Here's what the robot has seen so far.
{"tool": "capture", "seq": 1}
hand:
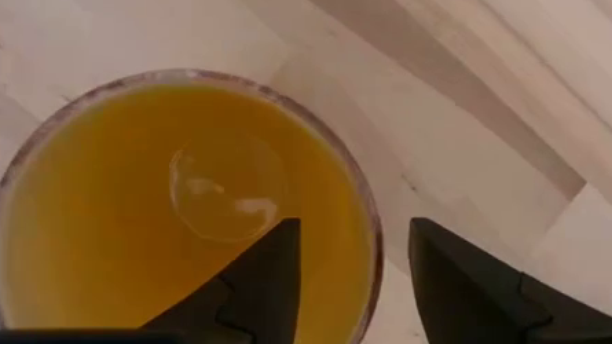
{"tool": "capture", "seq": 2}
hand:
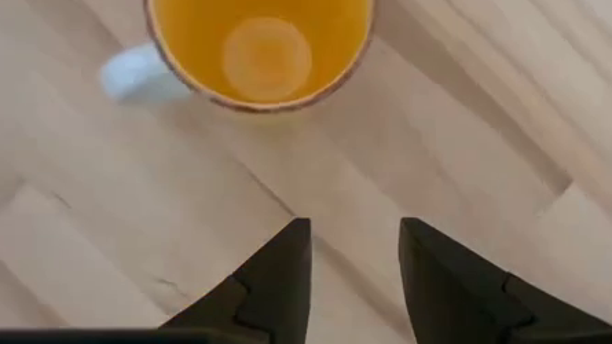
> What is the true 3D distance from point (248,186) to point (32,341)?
23.1 centimeters
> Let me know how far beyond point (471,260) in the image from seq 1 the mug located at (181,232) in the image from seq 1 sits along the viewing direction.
11.0 centimeters
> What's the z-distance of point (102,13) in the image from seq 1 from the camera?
18.8 centimeters
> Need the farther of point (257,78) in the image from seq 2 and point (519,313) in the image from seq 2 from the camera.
point (257,78) in the image from seq 2
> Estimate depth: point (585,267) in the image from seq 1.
22.9 centimeters
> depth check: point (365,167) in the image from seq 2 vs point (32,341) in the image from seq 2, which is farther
point (365,167) in the image from seq 2
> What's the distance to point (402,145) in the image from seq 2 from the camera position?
27.5 centimeters
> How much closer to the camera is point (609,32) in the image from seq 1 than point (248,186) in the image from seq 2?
5.7 centimeters
